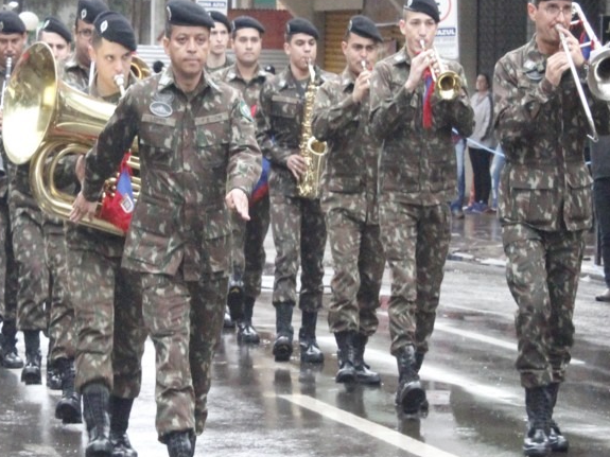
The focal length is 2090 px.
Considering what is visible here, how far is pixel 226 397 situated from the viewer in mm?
10967

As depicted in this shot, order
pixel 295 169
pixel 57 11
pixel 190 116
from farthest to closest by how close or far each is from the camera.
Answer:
pixel 57 11 > pixel 295 169 > pixel 190 116

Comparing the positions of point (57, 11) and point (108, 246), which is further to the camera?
point (57, 11)

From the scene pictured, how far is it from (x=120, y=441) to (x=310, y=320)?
3.32 meters

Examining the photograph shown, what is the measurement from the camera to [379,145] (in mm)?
11079

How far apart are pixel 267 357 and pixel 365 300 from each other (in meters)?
1.31

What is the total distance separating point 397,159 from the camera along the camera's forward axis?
10.6 metres

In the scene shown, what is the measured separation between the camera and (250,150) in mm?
8272

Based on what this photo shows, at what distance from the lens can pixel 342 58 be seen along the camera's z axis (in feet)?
123

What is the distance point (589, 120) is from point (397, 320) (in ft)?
6.01

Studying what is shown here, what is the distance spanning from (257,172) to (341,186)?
10.7 ft

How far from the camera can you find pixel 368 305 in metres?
11.4

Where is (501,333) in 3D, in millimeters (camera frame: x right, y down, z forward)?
(1318, 706, 14228)

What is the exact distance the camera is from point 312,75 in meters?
12.1

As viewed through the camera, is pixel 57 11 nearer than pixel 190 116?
No

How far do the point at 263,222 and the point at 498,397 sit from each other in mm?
2237

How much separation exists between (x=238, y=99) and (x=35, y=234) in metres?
2.88

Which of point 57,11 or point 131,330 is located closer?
point 131,330

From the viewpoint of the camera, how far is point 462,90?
1021 cm

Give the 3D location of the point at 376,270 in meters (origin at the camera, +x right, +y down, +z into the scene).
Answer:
(0.38, 0.23, 11.39)

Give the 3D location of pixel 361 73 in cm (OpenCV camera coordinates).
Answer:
(29, -79, 1071)

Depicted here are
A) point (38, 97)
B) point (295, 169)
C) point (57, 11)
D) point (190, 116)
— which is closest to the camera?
point (190, 116)

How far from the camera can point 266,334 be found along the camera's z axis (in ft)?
44.6
